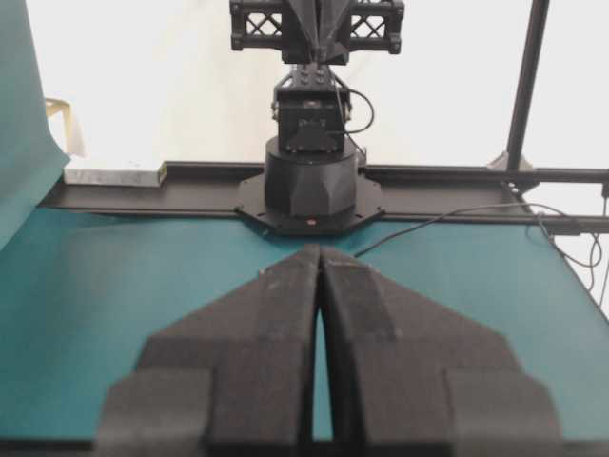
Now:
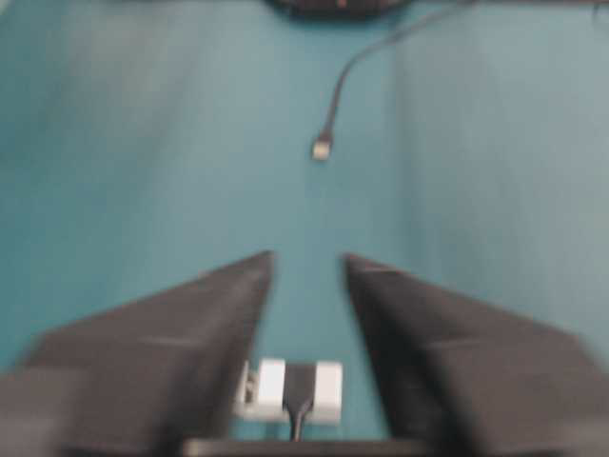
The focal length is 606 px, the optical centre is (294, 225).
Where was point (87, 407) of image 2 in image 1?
on the gripper
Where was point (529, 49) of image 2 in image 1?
[481, 265]
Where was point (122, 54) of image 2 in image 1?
[128, 269]
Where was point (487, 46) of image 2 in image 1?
[445, 262]
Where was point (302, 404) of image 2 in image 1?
out of view
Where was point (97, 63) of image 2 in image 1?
[106, 276]
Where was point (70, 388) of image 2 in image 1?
on the gripper
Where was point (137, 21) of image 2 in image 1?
[143, 239]
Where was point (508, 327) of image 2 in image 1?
on the gripper
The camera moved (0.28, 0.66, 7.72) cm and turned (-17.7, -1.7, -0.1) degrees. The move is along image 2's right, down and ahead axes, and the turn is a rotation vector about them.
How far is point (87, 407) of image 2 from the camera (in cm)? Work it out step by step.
Same point in image 1: it moves with the camera, so can't triangulate
Depth by eye ≈ 8.8 cm
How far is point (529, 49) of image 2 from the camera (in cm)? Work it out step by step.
Same point in image 1: (481, 265)
Lens distortion: small
Without the rotation = (481, 265) rotated by (17.7, 1.7, 0.1) degrees = (507, 75)
Disparity in y = 75 - 49 = 26 px
Pixels from centre = 75 - 225 = -150 px
Depth = (focal length × move down - pixels from centre × move ahead) / disparity = (606 × 0.66 - (-150) × 7.72) / 26 = (399.96 - (-1158)) / 26 = 1557.96 / 26 = 59.9 cm
